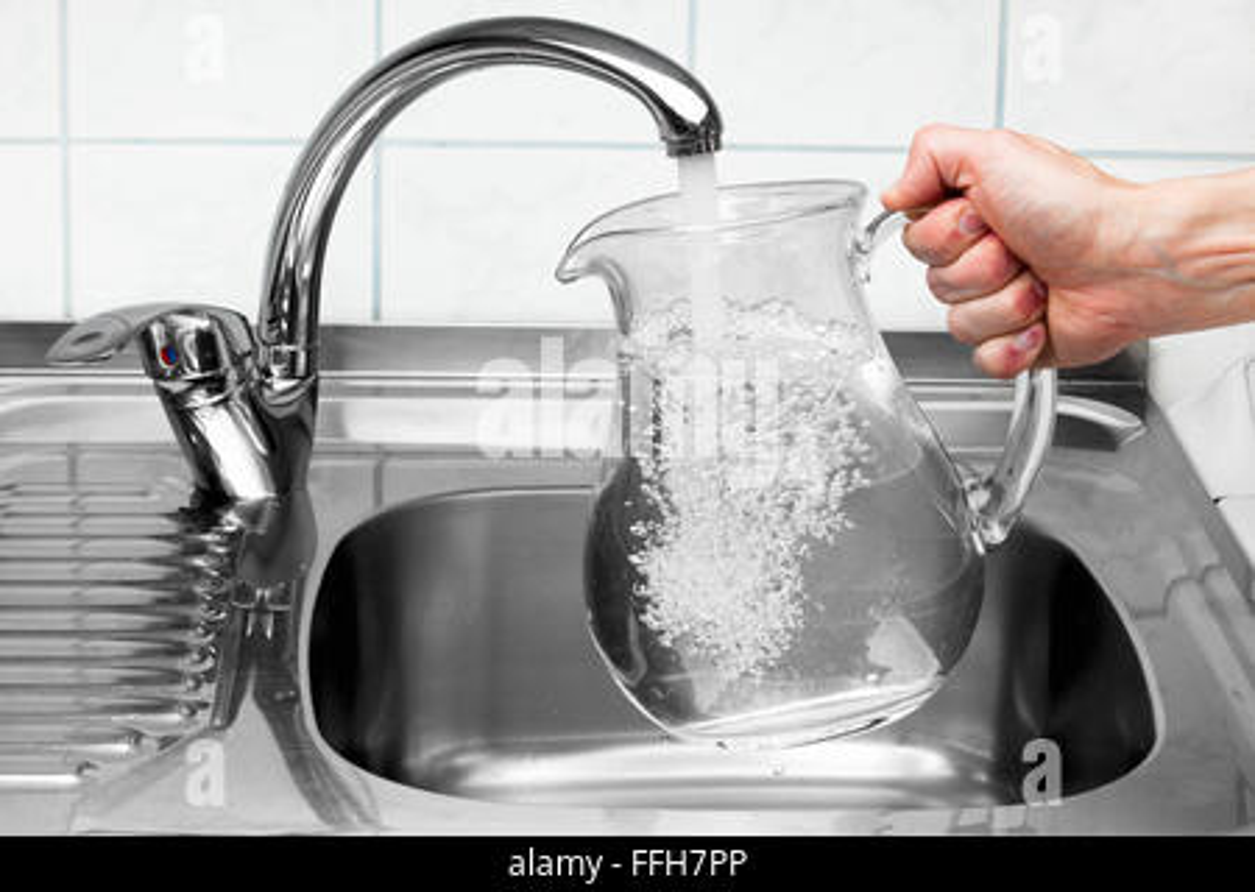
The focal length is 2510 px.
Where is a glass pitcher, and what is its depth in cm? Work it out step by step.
Location: (776, 478)
Endpoints: (726, 188), (826, 734)
Span in pixels = √((826 - 726)² + (734 - 188)²) = 555 px
Actual span ≈ 20.7 cm
Depth = focal length × actual span / span in pixels = 2510 × 20.7 / 555 = 93.6 cm
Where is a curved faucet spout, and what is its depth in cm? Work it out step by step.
Location: (397, 93)
Endpoints: (269, 266), (620, 37)
Span in pixels = √((620 - 269)² + (266 - 37)²) = 419 px
Actual span ≈ 18.9 cm
Depth = focal length × actual span / span in pixels = 2510 × 18.9 / 419 = 113.2 cm
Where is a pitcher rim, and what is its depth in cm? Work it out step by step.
Location: (793, 213)
Endpoints: (575, 235), (865, 190)
Span in pixels = √((865 - 575)² + (235 - 190)²) = 293 px
Actual span ≈ 11.2 cm
Depth = focal length × actual span / span in pixels = 2510 × 11.2 / 293 = 95.9 cm
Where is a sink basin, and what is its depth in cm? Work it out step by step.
Location: (561, 731)
Endpoints: (310, 648), (1155, 723)
Span in pixels = √((1155 - 310)² + (723 - 648)²) = 848 px
Actual span ≈ 41.2 cm
Depth = focal length × actual span / span in pixels = 2510 × 41.2 / 848 = 121.9 cm
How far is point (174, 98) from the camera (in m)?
1.319
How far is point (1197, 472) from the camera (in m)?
1.243
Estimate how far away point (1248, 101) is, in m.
1.329
